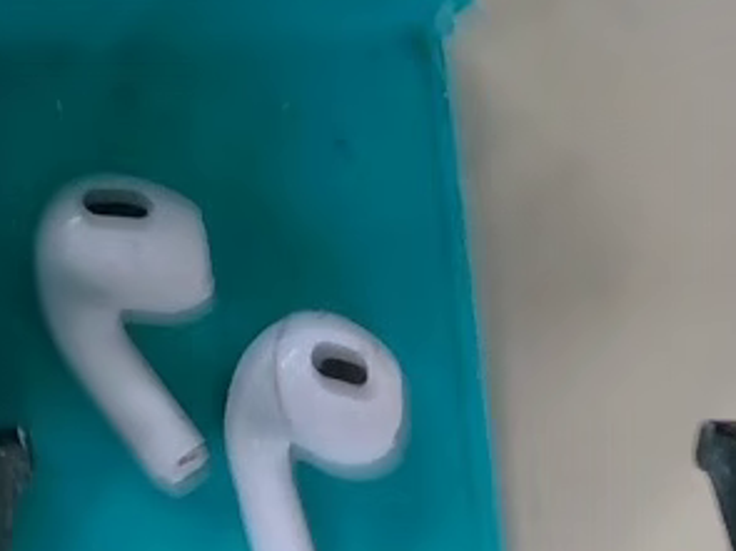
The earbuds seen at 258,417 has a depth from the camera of 11.4 centimeters.
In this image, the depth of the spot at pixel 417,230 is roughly 12.9 centimeters.
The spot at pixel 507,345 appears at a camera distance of 13.4 centimeters.
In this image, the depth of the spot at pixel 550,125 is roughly 13.9 centimeters.
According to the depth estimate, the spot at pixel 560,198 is 13.9 centimeters from the camera.
